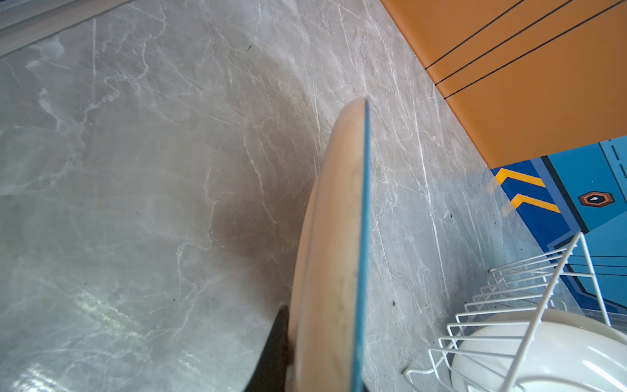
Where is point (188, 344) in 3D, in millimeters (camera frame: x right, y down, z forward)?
(-86, 104, 162)

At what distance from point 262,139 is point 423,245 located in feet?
0.86

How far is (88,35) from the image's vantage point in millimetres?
165

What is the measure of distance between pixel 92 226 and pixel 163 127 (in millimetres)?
83

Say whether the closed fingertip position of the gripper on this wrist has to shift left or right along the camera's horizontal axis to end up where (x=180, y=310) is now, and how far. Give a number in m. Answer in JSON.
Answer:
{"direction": "left", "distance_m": 0.092}

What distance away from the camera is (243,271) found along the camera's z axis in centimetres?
18.8

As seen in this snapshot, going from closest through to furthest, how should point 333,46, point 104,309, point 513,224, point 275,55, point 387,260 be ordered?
point 104,309
point 275,55
point 387,260
point 333,46
point 513,224

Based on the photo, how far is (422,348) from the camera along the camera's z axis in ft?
0.91

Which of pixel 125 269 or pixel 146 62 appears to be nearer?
pixel 125 269

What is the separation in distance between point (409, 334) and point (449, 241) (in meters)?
0.16

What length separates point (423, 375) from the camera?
0.27m

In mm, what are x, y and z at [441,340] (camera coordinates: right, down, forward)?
(186, 189, 300)

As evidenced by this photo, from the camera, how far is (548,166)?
0.46 metres

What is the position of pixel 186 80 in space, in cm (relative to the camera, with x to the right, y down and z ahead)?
(-10.5, -9.3, 19.5)

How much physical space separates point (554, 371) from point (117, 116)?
46.9cm

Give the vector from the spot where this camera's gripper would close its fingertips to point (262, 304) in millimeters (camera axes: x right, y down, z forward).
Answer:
(-37, 40, 97)

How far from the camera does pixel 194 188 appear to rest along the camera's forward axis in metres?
0.18

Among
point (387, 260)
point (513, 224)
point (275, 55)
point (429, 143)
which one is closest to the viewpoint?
point (275, 55)

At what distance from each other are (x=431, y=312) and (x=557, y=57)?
418 millimetres

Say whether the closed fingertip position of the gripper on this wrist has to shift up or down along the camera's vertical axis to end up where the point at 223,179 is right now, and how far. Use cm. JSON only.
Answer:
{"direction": "up", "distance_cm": 6.2}

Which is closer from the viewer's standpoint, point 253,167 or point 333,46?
point 253,167

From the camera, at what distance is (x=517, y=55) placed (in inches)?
14.42

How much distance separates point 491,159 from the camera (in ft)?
1.66

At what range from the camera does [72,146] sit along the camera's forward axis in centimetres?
15.0

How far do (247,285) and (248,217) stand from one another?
0.05 meters

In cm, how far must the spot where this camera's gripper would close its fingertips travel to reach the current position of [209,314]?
11.3

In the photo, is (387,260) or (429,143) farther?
(429,143)
